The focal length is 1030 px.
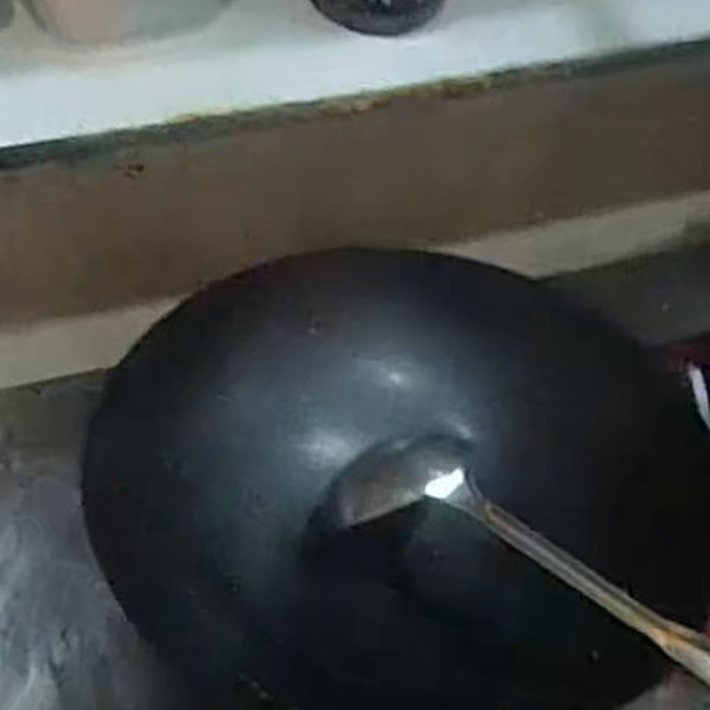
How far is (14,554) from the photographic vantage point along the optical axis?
780mm

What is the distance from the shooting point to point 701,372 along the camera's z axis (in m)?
0.812

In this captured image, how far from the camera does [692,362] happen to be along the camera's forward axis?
817 millimetres

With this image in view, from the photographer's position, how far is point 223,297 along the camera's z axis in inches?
26.38

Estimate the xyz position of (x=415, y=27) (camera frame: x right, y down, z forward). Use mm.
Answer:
(40, -223, 759)

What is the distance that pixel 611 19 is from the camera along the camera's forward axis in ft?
2.499

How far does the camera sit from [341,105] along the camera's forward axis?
67.4 cm

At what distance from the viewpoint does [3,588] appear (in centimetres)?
75.5

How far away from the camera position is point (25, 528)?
79.8 cm

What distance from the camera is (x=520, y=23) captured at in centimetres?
76.7

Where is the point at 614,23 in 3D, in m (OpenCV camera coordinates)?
(0.175, -0.221, 0.757)
